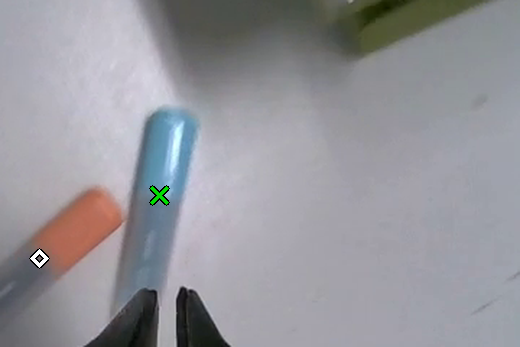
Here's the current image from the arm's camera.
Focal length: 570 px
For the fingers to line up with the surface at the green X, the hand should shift 1.0 cm left.
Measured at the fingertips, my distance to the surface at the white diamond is 14.8 cm.
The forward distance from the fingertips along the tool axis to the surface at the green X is 11.7 cm.
